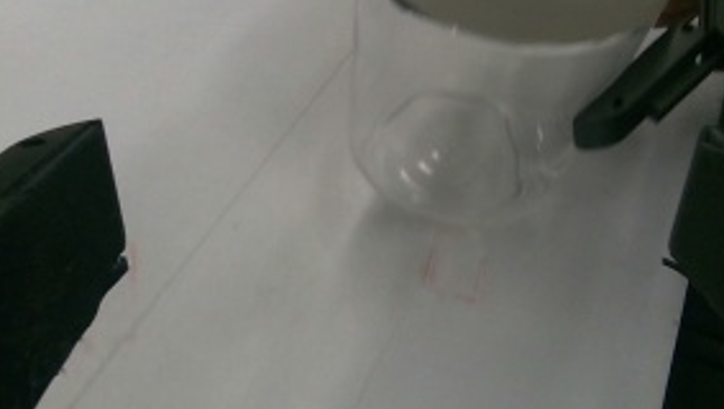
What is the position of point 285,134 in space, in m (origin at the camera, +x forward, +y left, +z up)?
(0.279, 0.039, 0.035)

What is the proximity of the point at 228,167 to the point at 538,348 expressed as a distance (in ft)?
0.53

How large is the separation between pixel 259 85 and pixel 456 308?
0.15m

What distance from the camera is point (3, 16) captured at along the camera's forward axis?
12.09 inches

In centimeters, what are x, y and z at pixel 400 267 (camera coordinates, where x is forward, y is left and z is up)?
(24.6, -1.7, -2.8)

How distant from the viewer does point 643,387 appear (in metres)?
0.23

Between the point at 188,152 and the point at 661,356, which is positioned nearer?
the point at 661,356

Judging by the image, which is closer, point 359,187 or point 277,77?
point 359,187

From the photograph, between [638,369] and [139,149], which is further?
[139,149]

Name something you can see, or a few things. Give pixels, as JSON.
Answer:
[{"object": "clear glossy plastic jar", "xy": [461, 129]}]

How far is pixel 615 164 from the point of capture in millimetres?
287

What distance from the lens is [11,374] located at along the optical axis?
64 mm

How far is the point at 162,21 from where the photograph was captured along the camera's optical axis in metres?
0.31

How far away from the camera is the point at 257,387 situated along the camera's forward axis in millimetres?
214

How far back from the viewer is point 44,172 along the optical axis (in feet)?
0.23

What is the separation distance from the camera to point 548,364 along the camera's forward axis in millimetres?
229

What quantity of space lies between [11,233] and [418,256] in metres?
0.20

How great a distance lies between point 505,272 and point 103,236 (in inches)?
7.87
